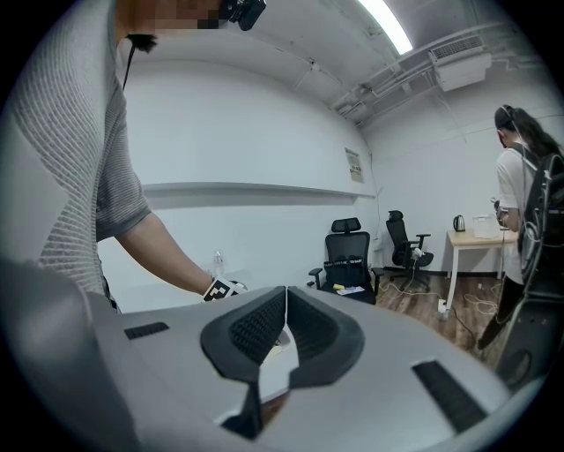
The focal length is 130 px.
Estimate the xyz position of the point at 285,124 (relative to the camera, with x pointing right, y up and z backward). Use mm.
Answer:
(-17, 1084, -1292)

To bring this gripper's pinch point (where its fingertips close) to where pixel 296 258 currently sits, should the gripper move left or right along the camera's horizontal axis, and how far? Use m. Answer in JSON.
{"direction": "right", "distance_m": 0.112}

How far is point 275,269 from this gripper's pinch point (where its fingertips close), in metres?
1.195

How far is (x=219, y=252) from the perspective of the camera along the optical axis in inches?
39.16

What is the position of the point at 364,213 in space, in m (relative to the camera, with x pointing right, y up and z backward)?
(1.323, 0.150, -2.069)

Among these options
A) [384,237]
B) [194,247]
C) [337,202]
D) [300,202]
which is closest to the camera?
[194,247]

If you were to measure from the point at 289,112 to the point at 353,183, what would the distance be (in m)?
1.334

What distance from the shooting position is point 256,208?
1.191 metres

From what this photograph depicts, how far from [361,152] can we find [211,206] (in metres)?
2.685

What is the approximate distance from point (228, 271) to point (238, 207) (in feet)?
1.787

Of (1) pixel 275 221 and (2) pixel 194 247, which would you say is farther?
(1) pixel 275 221

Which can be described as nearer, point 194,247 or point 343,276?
point 194,247

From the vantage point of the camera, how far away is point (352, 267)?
3.921 ft

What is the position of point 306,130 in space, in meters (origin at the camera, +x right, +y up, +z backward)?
(0.245, 1.144, -1.456)

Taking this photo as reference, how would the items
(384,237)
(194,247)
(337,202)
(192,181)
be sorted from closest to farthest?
(192,181)
(194,247)
(337,202)
(384,237)

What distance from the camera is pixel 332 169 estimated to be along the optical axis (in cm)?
161.5

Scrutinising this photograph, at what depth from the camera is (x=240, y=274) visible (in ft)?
3.428

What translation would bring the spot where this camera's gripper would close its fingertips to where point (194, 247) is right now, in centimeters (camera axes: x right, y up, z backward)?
(-70.6, -14.5, -79.0)

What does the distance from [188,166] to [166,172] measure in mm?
158

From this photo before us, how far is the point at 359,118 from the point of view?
7.143 ft

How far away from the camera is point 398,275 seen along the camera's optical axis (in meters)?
1.754

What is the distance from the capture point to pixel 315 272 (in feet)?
3.866

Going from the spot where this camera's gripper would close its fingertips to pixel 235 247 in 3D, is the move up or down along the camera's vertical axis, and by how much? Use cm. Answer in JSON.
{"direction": "down", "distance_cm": 16.2}

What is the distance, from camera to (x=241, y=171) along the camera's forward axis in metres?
1.005

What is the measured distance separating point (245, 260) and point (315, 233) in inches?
33.29

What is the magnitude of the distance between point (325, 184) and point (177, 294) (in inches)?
69.36
